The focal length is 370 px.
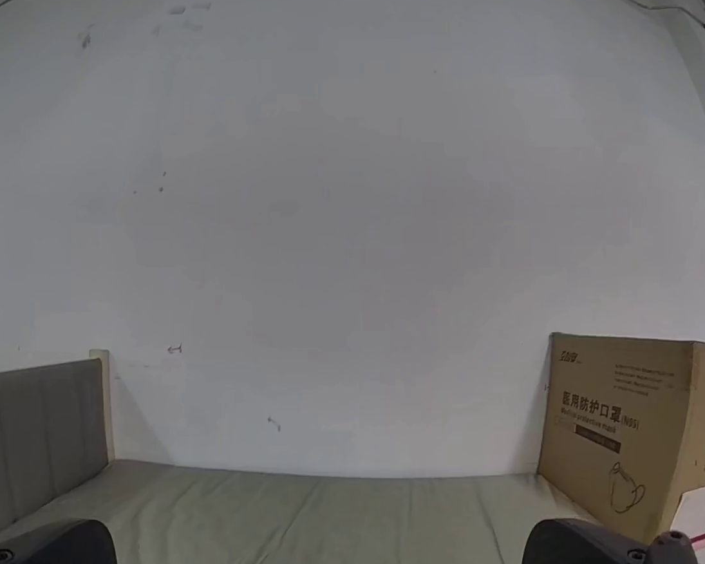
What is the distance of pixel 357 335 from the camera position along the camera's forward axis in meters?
1.02

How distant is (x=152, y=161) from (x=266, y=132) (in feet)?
1.23

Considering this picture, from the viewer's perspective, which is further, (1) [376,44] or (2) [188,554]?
(1) [376,44]

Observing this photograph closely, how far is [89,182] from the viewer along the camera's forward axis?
1.01m

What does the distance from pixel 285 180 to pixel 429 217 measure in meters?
0.44

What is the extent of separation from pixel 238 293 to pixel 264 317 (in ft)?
0.34

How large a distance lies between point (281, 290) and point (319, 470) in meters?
0.54

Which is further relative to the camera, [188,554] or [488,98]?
[488,98]

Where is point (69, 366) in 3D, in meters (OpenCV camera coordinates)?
(-0.762, 0.196, 0.769)

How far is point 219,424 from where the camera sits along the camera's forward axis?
954mm

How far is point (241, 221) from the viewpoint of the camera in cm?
103.5

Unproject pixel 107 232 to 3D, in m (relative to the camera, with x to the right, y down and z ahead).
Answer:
(-0.770, -0.193, 0.997)

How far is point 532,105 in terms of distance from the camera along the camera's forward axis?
46.37 inches

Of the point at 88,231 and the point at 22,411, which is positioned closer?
the point at 22,411

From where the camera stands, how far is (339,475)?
3.167ft

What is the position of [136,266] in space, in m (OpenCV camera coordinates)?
(-0.652, -0.069, 0.991)

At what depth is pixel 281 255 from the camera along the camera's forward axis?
3.386 ft

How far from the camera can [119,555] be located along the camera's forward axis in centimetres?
46.5

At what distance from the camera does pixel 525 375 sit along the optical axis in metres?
1.05

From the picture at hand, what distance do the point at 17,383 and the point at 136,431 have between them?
45.2 cm

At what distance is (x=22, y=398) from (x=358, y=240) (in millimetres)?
967
